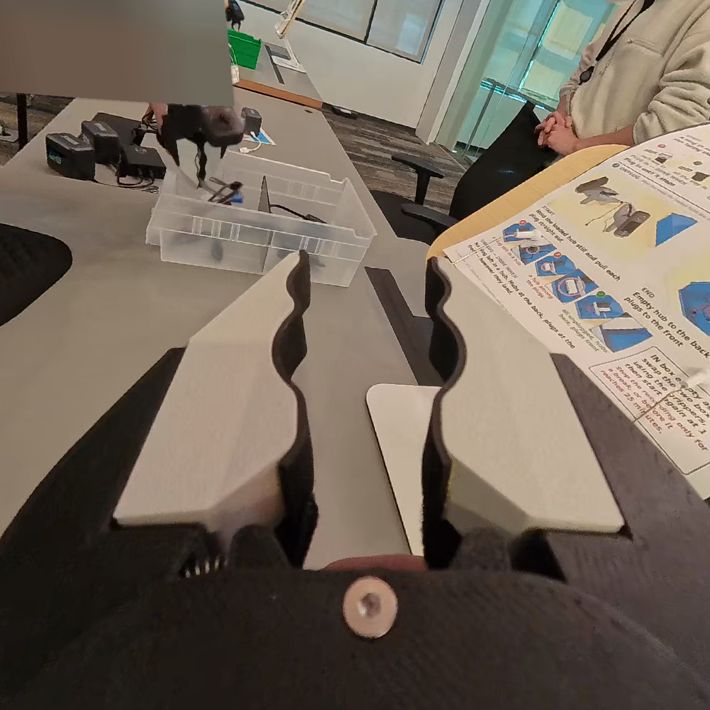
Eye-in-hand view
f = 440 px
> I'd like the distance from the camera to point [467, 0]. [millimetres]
4321 mm or so.
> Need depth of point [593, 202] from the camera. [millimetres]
388 mm, roughly.
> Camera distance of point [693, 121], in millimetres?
About 986 mm.
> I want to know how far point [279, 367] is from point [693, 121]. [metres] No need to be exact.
Somewhere around 1.35 m.
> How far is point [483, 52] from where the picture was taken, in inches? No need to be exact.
Depth: 177 in.
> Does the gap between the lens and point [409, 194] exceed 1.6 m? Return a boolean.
True
